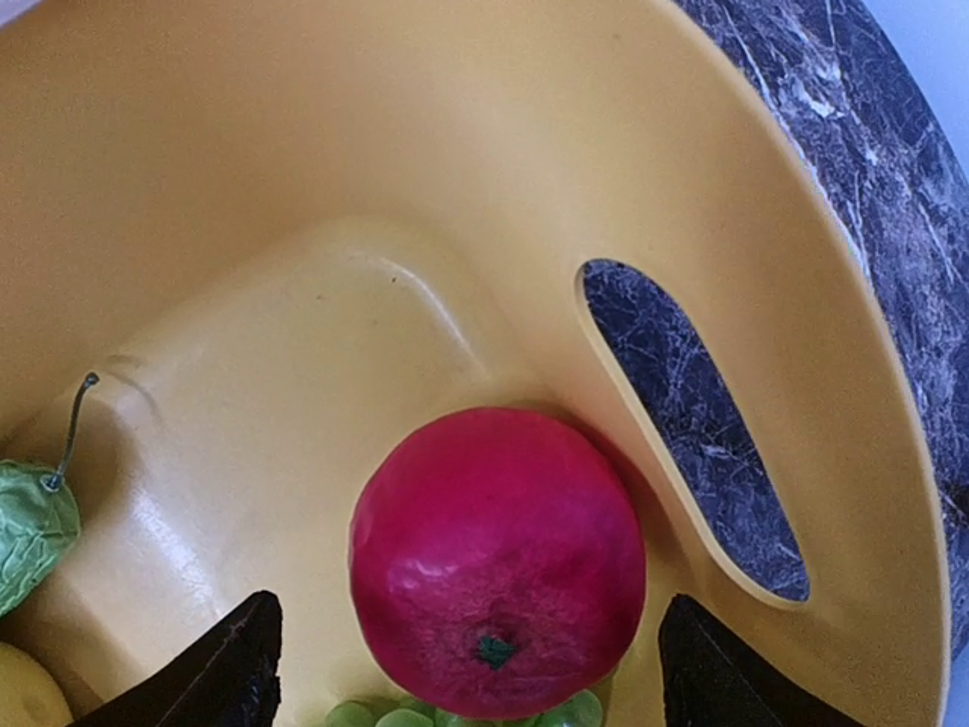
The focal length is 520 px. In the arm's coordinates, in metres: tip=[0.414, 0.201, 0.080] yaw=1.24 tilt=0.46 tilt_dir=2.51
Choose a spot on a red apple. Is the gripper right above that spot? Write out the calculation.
Red apple: at (500, 556)
Going straight down, the gripper lands at: (472, 627)
Error right in the image ≈ 0.005 m
Error up in the image ≈ 0.017 m
Image right, in the arm's axes = (cos(yaw), sin(yaw)) = (cos(1.24), sin(1.24)) = (0.325, 0.946)
Image up, in the arm's axes = (-sin(yaw), cos(yaw)) = (-0.946, 0.325)
Move = error right × image right + error up × image up = 0.005 × (0.325, 0.946) + 0.017 × (-0.946, 0.325) = (-0.014, 0.010) m
New position = tip + move = (0.414, 0.201) + (-0.014, 0.010) = (0.400, 0.211) m
Length of the move = √((-0.014)² + 0.010²) = 0.017 m
Lined up (within 0.02 m)? 0.017 < 0.02, so yes
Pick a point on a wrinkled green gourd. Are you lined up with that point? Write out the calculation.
Wrinkled green gourd: at (38, 506)
Going straight down, the gripper lands at: (472, 627)
Error right in the image ≈ -0.118 m
Error up in the image ≈ 0.012 m
Image right, in the arm's axes = (cos(yaw), sin(yaw)) = (cos(1.24), sin(1.24)) = (0.325, 0.946)
Image up, in the arm's axes = (-sin(yaw), cos(yaw)) = (-0.946, 0.325)
Move = error right × image right + error up × image up = -0.118 × (0.325, 0.946) + 0.012 × (-0.946, 0.325) = (-0.050, -0.108) m
New position = tip + move = (0.414, 0.201) + (-0.050, -0.108) = (0.364, 0.093) m
Length of the move = √((-0.050)² + (-0.108)²) = 0.119 m
Lined up (within 0.02 m)? 0.119 ≥ 0.02, so no
